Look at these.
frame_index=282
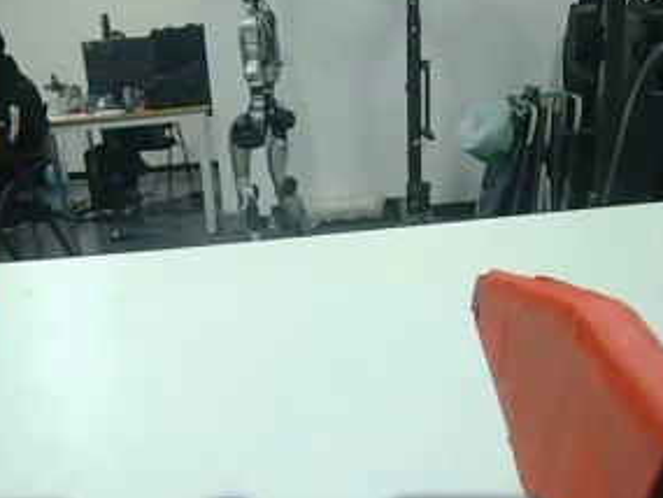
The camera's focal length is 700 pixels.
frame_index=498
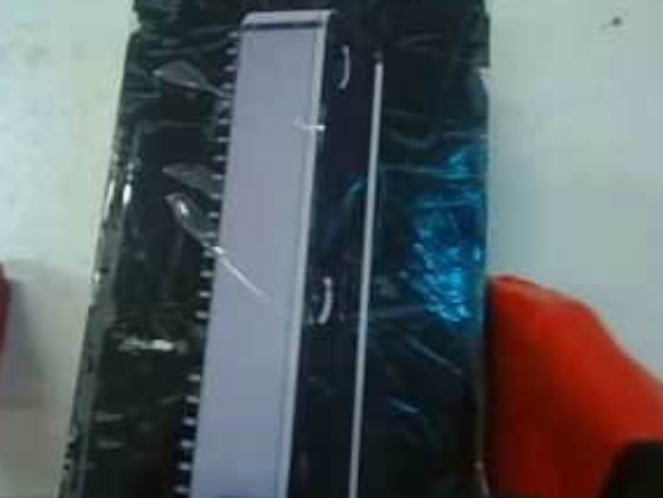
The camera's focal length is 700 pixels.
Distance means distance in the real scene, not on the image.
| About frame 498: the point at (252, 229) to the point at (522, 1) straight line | 0.08 metres |
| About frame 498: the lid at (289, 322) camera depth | 0.10 metres |
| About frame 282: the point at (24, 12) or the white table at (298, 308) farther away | the point at (24, 12) |
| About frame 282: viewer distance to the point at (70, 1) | 4.74 metres |
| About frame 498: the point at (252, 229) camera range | 0.10 metres |
